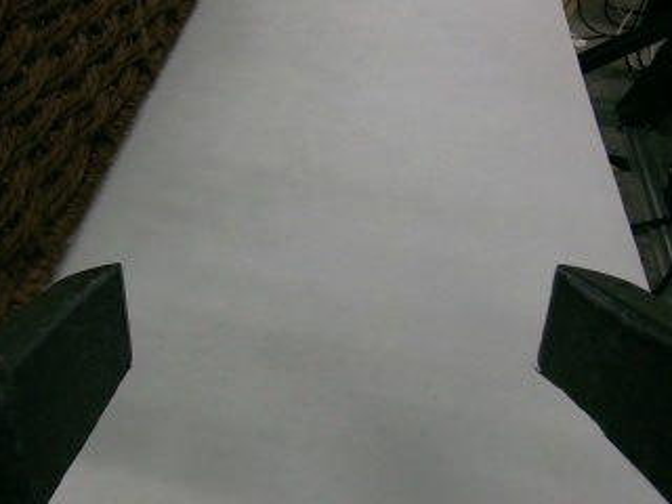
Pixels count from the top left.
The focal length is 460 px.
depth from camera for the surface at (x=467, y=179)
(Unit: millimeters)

Its depth is about 187 mm.

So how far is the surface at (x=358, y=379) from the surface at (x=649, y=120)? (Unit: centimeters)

Best guess: 140.1 cm.

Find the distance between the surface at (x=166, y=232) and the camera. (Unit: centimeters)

15.3 cm.

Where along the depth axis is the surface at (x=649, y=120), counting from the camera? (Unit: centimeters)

Close to 123.3 cm.

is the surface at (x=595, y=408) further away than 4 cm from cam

yep

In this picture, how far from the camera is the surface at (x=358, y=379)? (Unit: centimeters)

Roughly 13.6 cm from the viewpoint.

